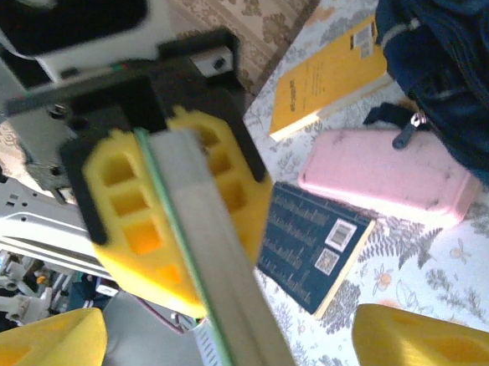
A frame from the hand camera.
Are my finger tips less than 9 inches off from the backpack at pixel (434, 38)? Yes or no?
No
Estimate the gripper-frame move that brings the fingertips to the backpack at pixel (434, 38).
Right by 8.5 inches, up by 3.1 inches and forward by 11.7 inches
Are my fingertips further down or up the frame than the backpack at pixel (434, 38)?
Down
